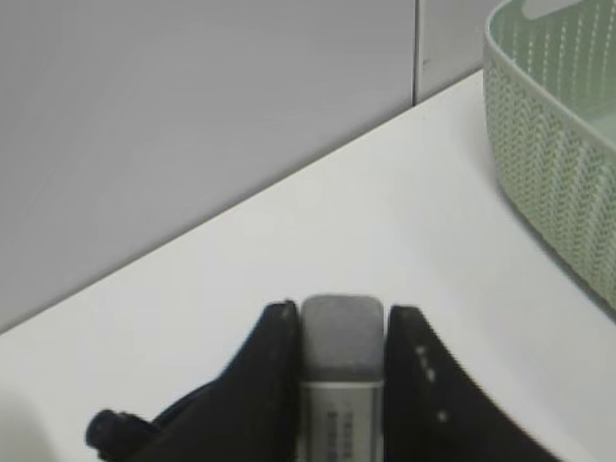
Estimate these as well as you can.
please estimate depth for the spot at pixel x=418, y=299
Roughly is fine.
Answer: 29 cm
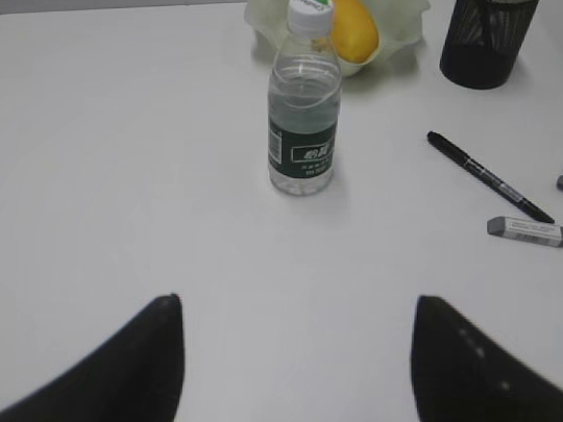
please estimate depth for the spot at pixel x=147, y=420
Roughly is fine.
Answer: 10 cm
